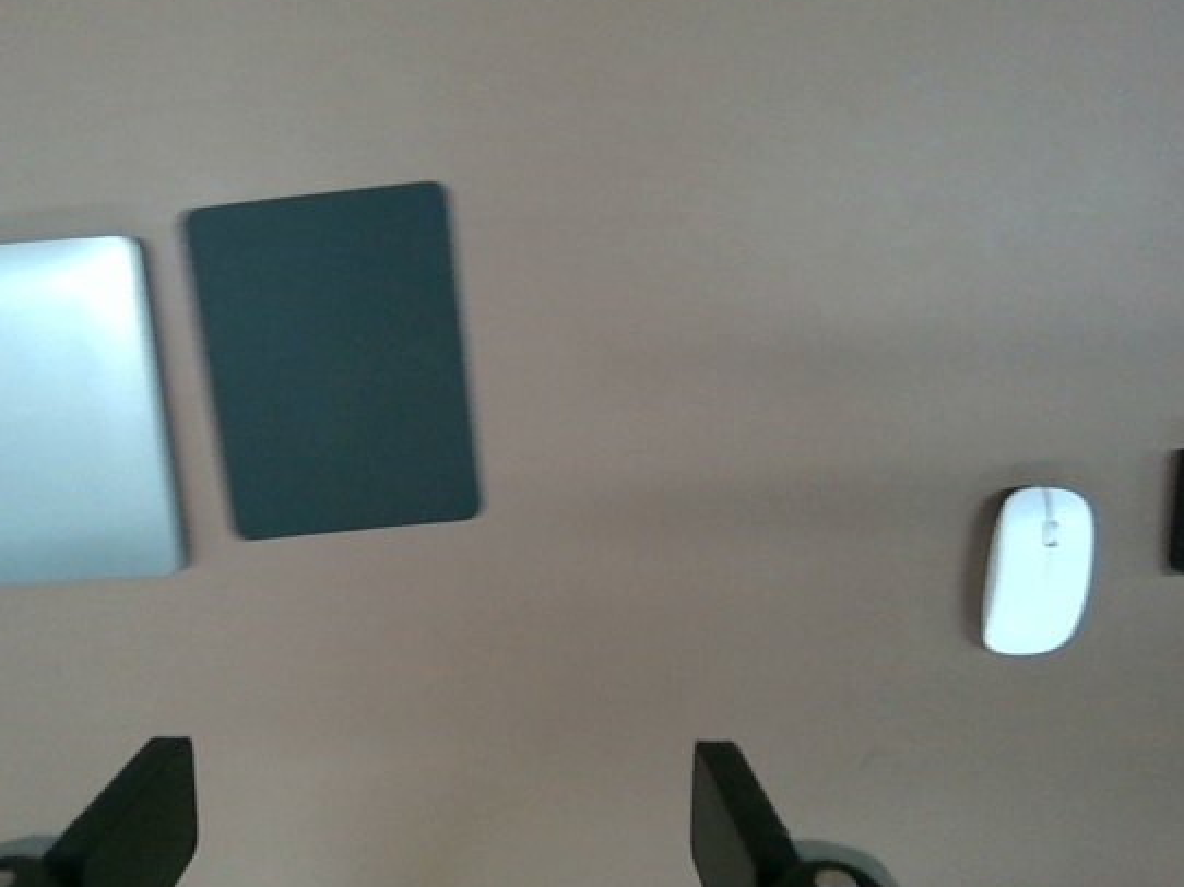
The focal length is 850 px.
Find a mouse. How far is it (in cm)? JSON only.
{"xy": [1038, 566], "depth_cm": 52.6}
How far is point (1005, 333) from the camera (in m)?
0.52
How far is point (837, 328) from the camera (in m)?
0.52
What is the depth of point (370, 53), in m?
0.48
